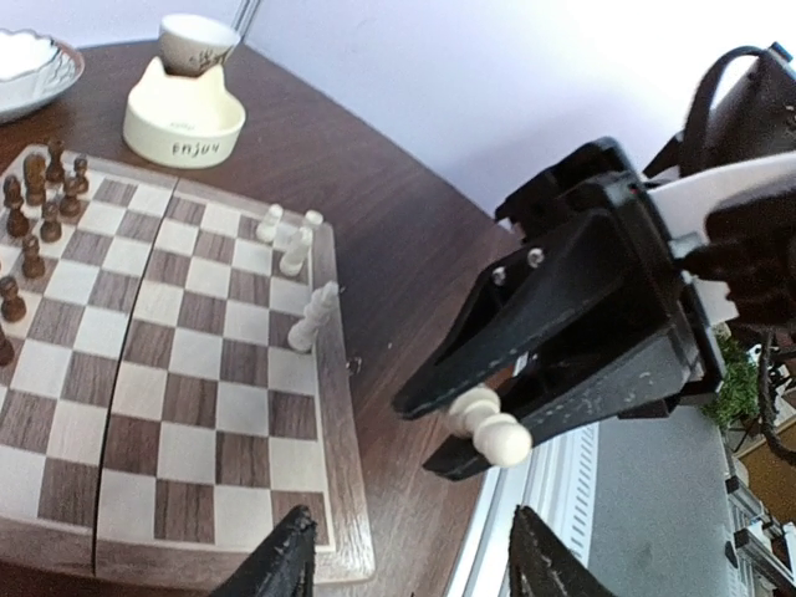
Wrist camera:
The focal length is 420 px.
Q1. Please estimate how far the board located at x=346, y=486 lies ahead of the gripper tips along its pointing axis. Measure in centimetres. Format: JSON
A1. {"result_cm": 9.7}

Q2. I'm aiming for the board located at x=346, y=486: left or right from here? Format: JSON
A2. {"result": "left"}

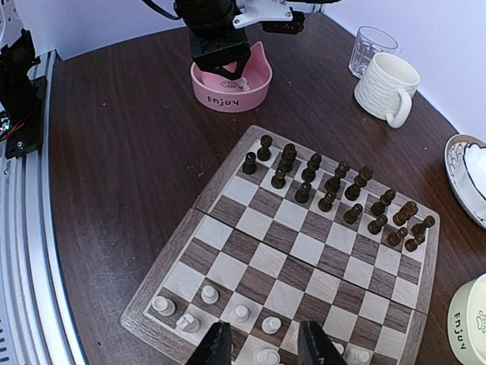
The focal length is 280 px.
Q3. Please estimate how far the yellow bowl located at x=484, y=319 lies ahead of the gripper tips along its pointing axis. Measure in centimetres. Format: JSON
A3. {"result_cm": 10.9}

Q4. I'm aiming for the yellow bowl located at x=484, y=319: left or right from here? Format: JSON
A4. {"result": "right"}

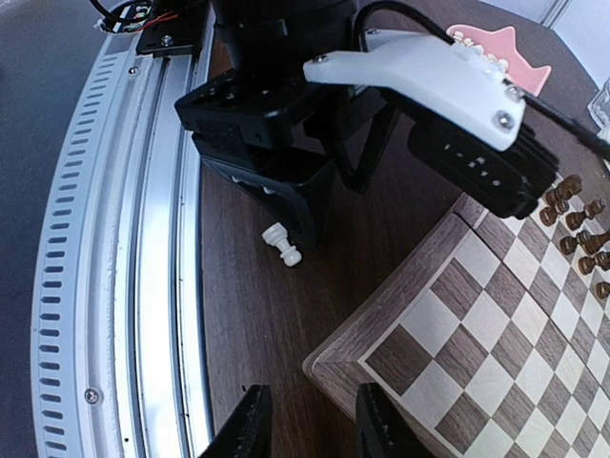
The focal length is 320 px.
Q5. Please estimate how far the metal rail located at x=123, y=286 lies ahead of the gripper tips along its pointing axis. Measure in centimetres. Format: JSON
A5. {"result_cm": 8.9}

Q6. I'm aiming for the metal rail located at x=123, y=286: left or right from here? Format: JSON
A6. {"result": "left"}

